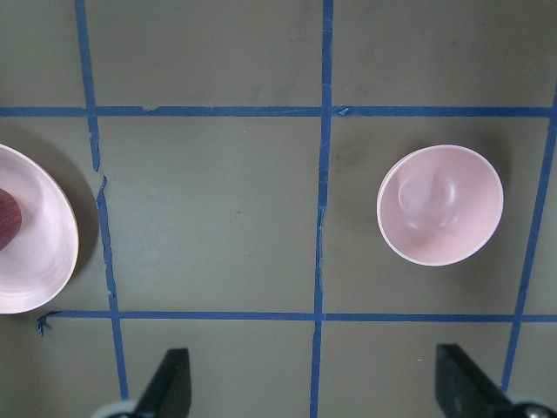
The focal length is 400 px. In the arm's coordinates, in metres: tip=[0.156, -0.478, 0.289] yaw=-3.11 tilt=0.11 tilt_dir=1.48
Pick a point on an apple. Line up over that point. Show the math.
Apple: at (10, 213)
Going straight down, the gripper lands at: (296, 208)
Error right in the image ≈ -0.295 m
Error up in the image ≈ 0.008 m
Image right, in the arm's axes = (cos(yaw), sin(yaw)) = (cos(-3.11), sin(-3.11)) = (-1.000, -0.032)
Image up, in the arm's axes = (-sin(yaw), cos(yaw)) = (0.032, -1.000)
Move = error right × image right + error up × image up = -0.295 × (-1.000, -0.032) + 0.008 × (0.032, -1.000) = (0.295, 0.001) m
New position = tip + move = (0.156, -0.478) + (0.295, 0.001) = (0.451, -0.477) m
Length of the move = √(0.295² + 0.001²) = 0.295 m
Already lined up (within 0.02 m)? 0.295 ≥ 0.02, so no
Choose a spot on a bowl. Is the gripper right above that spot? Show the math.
Bowl: at (37, 260)
Going straight down, the gripper lands at: (296, 208)
Error right in the image ≈ -0.293 m
Error up in the image ≈ -0.052 m
Image right, in the arm's axes = (cos(yaw), sin(yaw)) = (cos(-3.11), sin(-3.11)) = (-1.000, -0.032)
Image up, in the arm's axes = (-sin(yaw), cos(yaw)) = (0.032, -1.000)
Move = error right × image right + error up × image up = -0.293 × (-1.000, -0.032) + (-0.052) × (0.032, -1.000) = (0.291, 0.061) m
New position = tip + move = (0.156, -0.478) + (0.291, 0.061) = (0.447, -0.417) m
Length of the move = √(0.291² + 0.061²) = 0.297 m
Lined up (within 0.02 m)? 0.297 ≥ 0.02, so no
